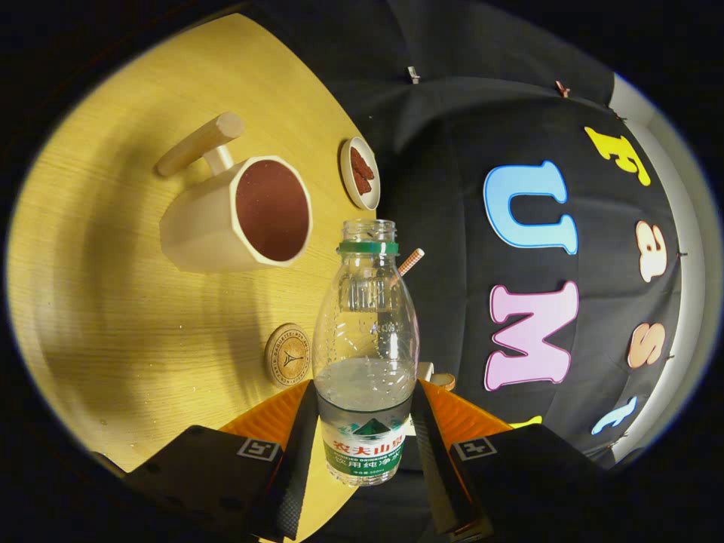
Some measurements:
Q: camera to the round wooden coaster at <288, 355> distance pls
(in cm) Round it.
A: Maybe 27 centimetres.
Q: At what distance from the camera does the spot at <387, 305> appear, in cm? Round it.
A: The depth is 11 centimetres.
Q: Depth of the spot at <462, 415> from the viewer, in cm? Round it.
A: Close to 9 centimetres.
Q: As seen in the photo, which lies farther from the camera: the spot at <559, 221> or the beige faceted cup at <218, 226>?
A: My answer is the spot at <559, 221>.
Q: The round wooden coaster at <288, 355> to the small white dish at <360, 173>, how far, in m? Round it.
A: It's about 0.52 metres.
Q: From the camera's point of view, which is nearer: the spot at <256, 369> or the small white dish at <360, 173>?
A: Should be the spot at <256, 369>.
